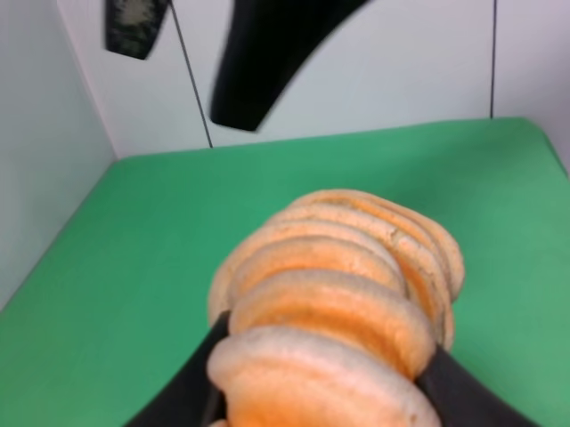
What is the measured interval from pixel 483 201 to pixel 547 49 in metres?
0.211

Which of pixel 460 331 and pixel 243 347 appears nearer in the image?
pixel 243 347

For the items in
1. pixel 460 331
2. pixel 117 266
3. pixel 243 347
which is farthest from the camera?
pixel 117 266

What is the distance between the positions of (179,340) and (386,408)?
1.190 feet

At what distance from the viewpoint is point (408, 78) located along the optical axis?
0.612 m

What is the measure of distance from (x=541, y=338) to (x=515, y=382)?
0.041m

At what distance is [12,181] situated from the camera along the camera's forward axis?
567mm

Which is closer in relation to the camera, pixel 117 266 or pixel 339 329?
pixel 339 329

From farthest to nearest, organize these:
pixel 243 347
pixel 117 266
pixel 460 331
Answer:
pixel 117 266 → pixel 460 331 → pixel 243 347

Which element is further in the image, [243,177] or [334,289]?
[243,177]

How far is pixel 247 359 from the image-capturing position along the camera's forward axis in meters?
0.079

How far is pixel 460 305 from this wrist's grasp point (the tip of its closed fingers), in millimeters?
295

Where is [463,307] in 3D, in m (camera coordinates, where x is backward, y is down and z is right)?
(-0.390, 0.065, 0.124)

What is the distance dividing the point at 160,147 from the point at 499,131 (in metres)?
0.419

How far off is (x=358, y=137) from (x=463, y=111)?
125 mm

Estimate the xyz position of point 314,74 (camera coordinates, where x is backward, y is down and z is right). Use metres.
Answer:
(-0.626, -0.165, 0.029)

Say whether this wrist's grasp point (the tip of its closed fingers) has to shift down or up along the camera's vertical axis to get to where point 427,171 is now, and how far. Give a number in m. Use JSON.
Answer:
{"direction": "up", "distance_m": 0.075}

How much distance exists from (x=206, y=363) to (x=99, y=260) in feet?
1.542

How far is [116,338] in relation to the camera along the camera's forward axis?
1.426 feet

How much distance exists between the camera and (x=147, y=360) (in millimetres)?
408

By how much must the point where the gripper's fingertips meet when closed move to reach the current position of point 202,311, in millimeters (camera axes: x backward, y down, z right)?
(-314, 47, -74)

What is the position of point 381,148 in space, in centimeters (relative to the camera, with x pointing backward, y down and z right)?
(-58.8, -7.4, 10.0)

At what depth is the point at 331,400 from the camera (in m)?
0.073

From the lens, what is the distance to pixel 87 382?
15.76 inches

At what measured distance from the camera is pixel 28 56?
1.955ft

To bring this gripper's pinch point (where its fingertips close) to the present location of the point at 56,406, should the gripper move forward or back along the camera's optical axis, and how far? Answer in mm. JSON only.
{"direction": "forward", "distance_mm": 259}

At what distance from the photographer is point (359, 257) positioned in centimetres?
9.6
